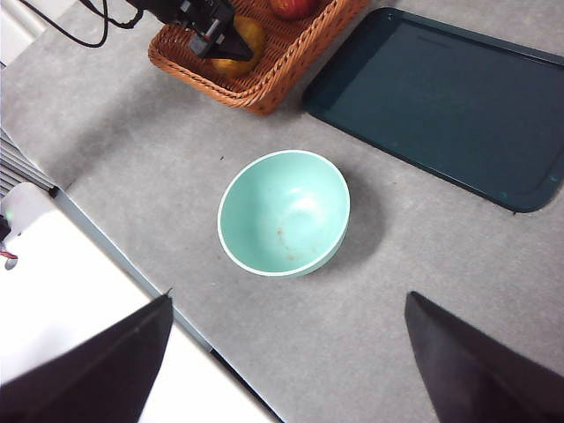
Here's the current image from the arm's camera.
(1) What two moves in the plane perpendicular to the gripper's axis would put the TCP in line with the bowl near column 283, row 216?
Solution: The in-plane displacement from the gripper axis to the bowl near column 283, row 216 amounts to 0.2 in left and 3.1 in down.
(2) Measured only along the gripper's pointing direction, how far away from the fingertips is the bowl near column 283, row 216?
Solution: Ignoring sideways offset, the bowl near column 283, row 216 is ahead of the fingertips along the gripper's pointing direction by 10.5 in.
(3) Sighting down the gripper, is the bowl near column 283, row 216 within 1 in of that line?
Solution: no
